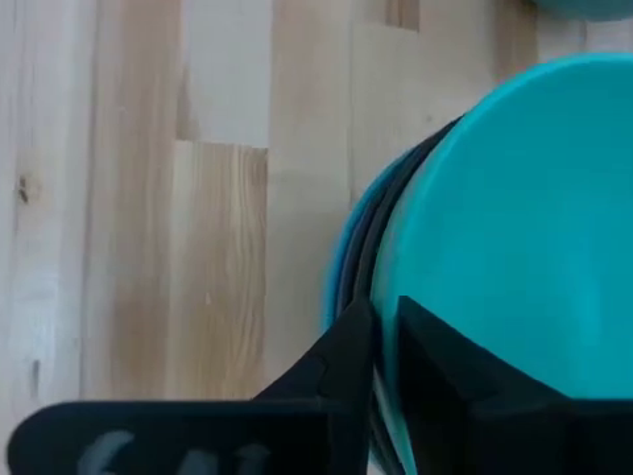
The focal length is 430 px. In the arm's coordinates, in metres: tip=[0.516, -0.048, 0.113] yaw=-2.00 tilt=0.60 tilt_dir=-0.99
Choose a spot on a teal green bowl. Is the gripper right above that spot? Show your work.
Teal green bowl: pixel (571, 236)
Where the gripper would land: (286, 311)
Error right in the image ≈ 0.082 m
Error up in the image ≈ 0.027 m
Image right, in the arm's axes = (cos(yaw), sin(yaw)) = (cos(-2.00), sin(-2.00)) = (-0.416, -0.909)
Image up, in the arm's axes = (-sin(yaw), cos(yaw)) = (0.909, -0.416)
Move = error right × image right + error up × image up = 0.082 × (-0.416, -0.909) + 0.027 × (0.909, -0.416) = (-0.010, -0.086) m
Target = tip + move = (0.516, -0.048) + (-0.010, -0.086) = (0.506, -0.134) m
Length of the move = √((-0.010)² + (-0.086)²) = 0.087 m
Lined up (within 0.02 m)? 0.087 ≥ 0.02, so no
